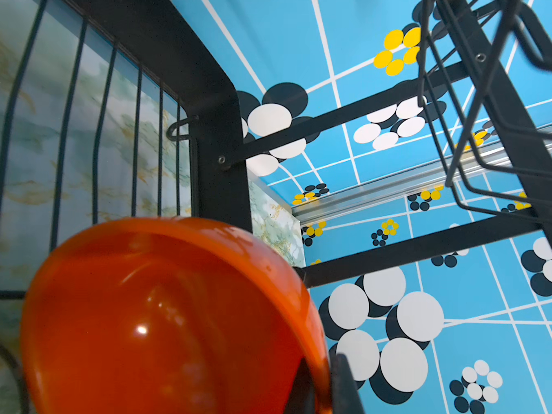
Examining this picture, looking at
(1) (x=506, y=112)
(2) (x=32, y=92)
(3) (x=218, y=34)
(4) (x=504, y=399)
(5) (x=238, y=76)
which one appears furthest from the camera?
(4) (x=504, y=399)

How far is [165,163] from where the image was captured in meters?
0.24

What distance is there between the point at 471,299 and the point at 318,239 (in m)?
0.28

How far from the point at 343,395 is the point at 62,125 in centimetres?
19.5

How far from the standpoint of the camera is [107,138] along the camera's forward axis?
0.655 feet

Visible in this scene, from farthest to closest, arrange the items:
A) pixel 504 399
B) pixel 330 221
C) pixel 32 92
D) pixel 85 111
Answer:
pixel 330 221 → pixel 504 399 → pixel 85 111 → pixel 32 92

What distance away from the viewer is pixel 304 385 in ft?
0.23

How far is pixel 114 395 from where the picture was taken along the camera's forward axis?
11.6cm

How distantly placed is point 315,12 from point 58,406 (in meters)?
0.29

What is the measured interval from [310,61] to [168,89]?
0.14m

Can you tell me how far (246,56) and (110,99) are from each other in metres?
0.13

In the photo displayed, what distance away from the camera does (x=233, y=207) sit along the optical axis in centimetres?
20.8

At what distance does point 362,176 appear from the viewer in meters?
0.49

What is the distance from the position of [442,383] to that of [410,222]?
0.806 feet

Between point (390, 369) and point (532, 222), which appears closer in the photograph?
point (532, 222)

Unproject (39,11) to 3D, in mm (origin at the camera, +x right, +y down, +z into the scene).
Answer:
(-115, -90, 155)

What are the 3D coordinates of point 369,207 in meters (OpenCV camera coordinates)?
(0.188, 0.002, 0.520)

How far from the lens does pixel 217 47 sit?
268 millimetres

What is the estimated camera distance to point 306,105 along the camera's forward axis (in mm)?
338

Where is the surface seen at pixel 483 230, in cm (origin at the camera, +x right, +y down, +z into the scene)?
(10.8, 1.1, 12.9)

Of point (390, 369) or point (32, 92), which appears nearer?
point (32, 92)

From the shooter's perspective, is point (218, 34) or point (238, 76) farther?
point (238, 76)

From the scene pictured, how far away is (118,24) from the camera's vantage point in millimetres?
189
